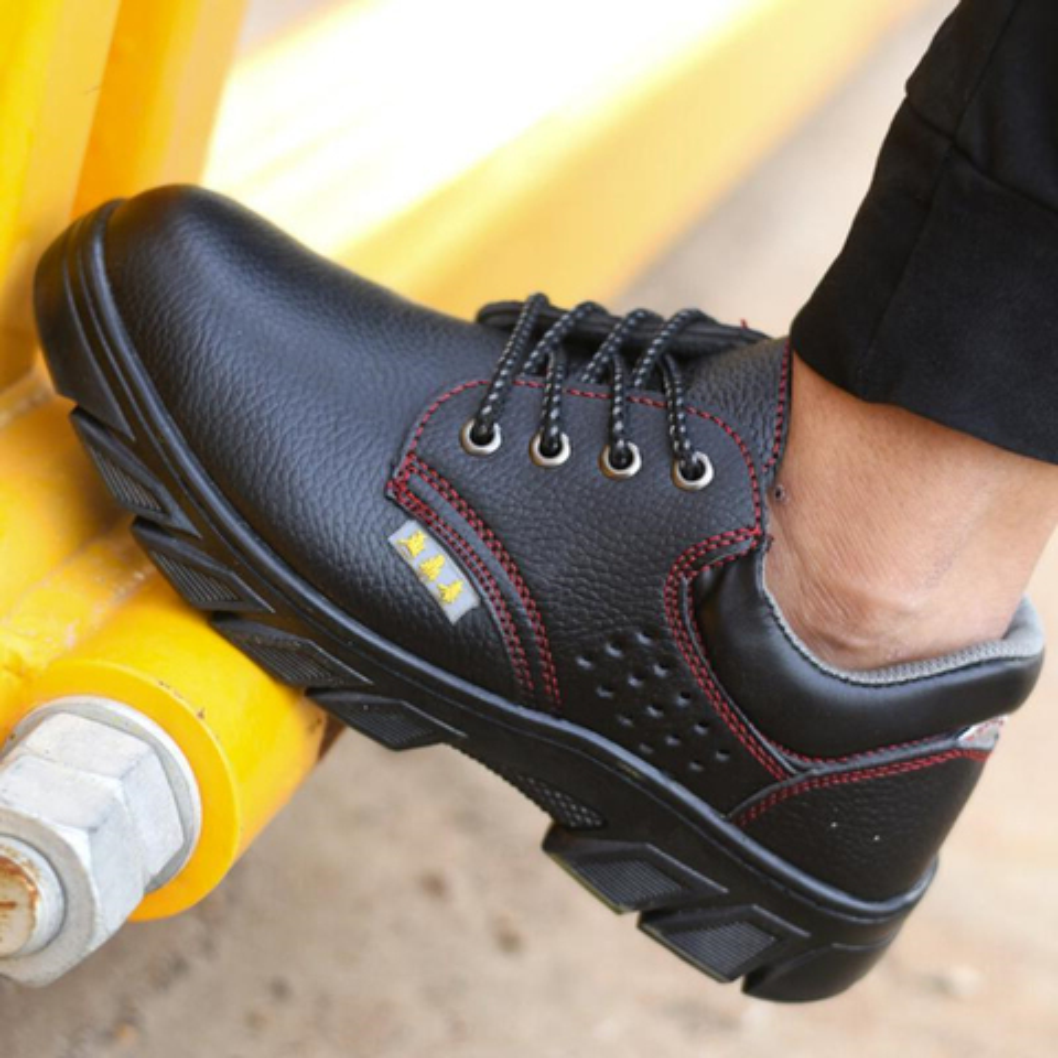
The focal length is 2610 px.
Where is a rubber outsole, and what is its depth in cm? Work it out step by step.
Position in the image: (428, 704)
Edge pixels: (38, 320), (832, 995)
Size in pixels = √((832 - 38)² + (995 - 320)²) = 1042 px
Actual size ≈ 28.5 cm
Depth = focal length × actual size / size in pixels = 2610 × 28.5 / 1042 = 71.4 cm
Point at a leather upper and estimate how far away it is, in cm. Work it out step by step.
Position in the image: (516, 525)
Edge pixels: (106, 254), (966, 783)
Size in pixels = √((966 - 106)² + (783 - 254)²) = 1010 px
Actual size ≈ 27.1 cm
Depth = focal length × actual size / size in pixels = 2610 × 27.1 / 1010 = 70.0 cm
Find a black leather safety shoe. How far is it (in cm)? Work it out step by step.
Position in the image: (523, 567)
Edge pixels: (65, 241), (929, 867)
Size in pixels = √((929 - 65)² + (867 - 241)²) = 1067 px
Actual size ≈ 28.8 cm
Depth = focal length × actual size / size in pixels = 2610 × 28.8 / 1067 = 70.4 cm
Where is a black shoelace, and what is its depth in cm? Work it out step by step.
Position in the image: (594, 373)
Edge pixels: (492, 378), (757, 336)
Size in pixels = √((757 - 492)² + (378 - 336)²) = 268 px
Actual size ≈ 7.3 cm
Depth = focal length × actual size / size in pixels = 2610 × 7.3 / 268 = 71.1 cm
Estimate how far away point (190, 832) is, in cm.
69.6
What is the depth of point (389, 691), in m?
0.709
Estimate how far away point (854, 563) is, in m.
0.692
